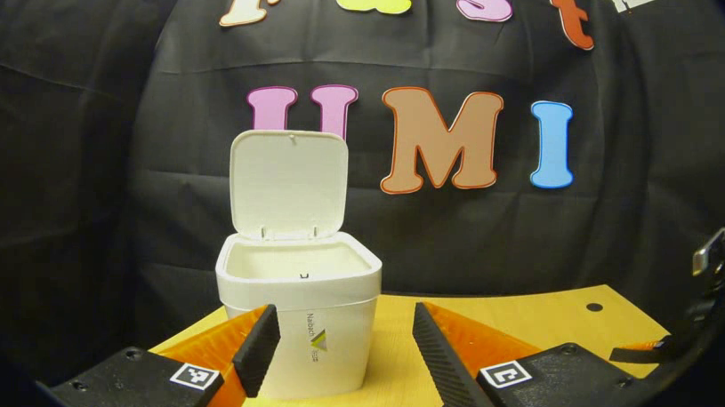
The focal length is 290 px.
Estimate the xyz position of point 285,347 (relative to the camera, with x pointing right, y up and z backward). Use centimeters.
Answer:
(-9.0, -20.4, -29.4)

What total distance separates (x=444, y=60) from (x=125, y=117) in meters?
0.980

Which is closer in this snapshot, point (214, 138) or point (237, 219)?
point (237, 219)

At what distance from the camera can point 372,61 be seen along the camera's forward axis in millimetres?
652

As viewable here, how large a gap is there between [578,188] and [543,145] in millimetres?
182

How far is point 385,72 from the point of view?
65.4 cm

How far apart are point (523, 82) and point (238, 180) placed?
29.05 inches

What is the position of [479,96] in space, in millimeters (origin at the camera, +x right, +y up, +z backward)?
(304, 303, -628)

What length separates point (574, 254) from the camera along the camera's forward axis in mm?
649

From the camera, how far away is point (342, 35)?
64.5cm

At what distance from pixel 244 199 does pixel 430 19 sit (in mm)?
713

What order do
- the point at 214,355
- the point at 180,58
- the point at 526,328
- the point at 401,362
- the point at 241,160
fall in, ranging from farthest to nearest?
the point at 180,58 → the point at 526,328 → the point at 401,362 → the point at 241,160 → the point at 214,355

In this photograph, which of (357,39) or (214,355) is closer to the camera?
(214,355)

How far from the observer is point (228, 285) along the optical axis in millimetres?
271

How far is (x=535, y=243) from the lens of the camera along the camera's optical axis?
683 millimetres

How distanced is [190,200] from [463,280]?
33.14 inches

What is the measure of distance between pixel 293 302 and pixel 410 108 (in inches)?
21.37

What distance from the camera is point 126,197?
690 mm

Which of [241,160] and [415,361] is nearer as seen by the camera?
[241,160]

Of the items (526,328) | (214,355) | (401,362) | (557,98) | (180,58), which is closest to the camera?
(214,355)

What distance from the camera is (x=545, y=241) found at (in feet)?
2.202

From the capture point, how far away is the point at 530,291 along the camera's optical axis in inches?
27.79

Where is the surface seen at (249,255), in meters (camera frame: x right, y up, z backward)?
(-0.182, -0.100, -0.427)
